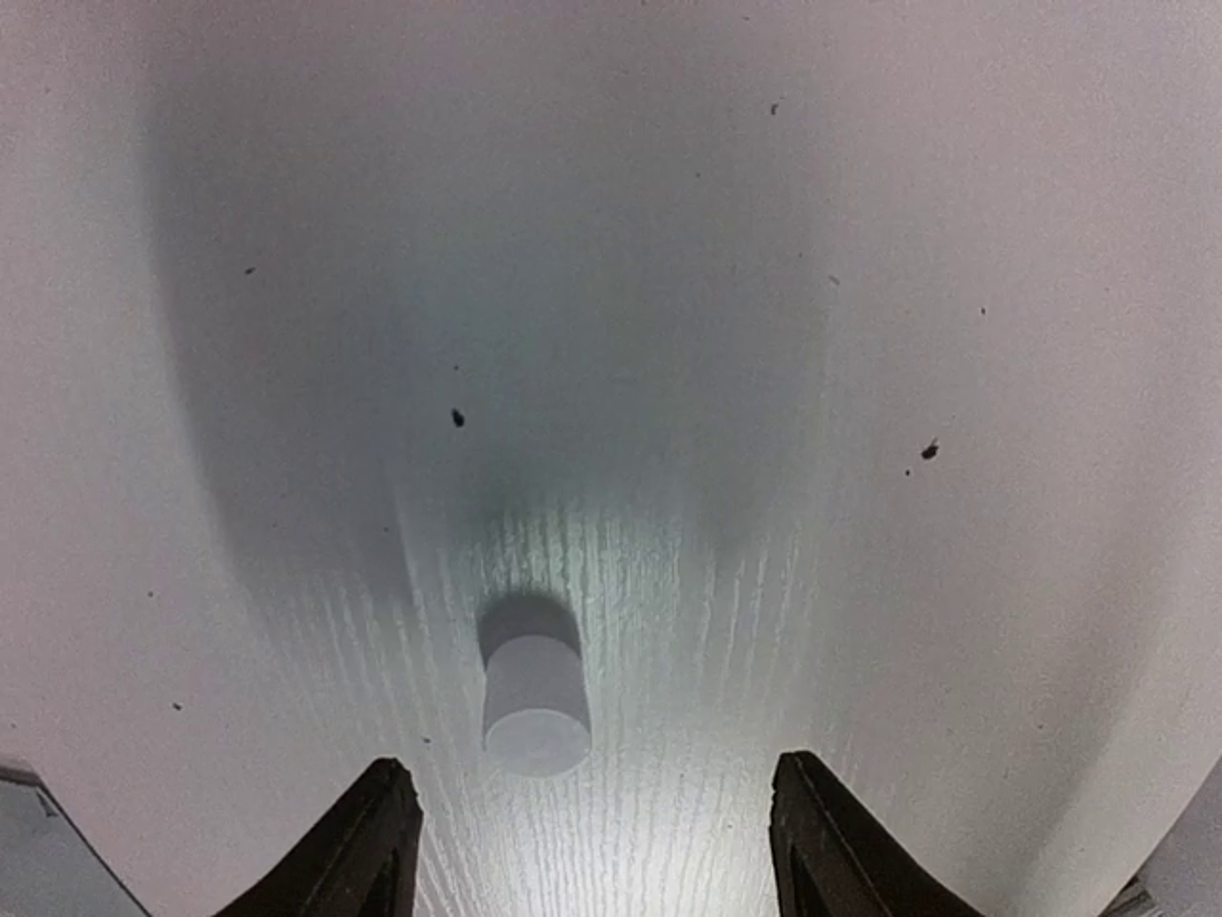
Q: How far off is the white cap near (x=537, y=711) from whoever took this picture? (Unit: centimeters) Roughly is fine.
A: The camera is separated from the white cap near (x=537, y=711) by 11 cm.
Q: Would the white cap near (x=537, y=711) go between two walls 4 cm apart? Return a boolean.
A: true
